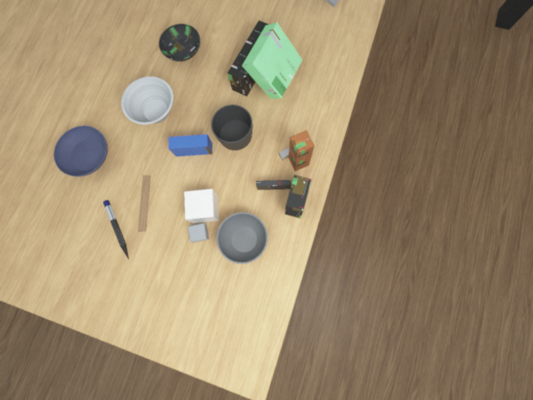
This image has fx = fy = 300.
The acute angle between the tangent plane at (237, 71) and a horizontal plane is 0 degrees.
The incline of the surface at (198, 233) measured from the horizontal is 0 degrees.
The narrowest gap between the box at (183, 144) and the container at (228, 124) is 12mm.
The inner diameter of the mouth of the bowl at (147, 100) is 98mm.
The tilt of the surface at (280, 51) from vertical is 38 degrees.
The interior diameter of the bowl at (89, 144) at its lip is 107mm.
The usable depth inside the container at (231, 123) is 50mm.
